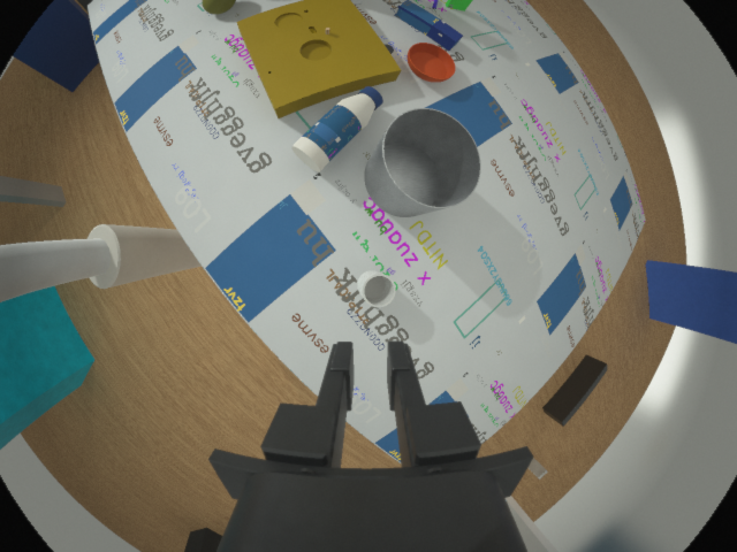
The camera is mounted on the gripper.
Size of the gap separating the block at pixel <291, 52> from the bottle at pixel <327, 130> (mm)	12 millimeters
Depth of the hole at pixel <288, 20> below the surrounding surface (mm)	4 millimeters
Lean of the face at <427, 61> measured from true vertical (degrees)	90 deg
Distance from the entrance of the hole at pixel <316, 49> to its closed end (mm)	9 millimeters
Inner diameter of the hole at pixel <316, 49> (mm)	41 millimeters
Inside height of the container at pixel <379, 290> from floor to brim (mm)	36 millimeters
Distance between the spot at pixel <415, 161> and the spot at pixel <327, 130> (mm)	119 millimeters
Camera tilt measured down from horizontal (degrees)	77 deg
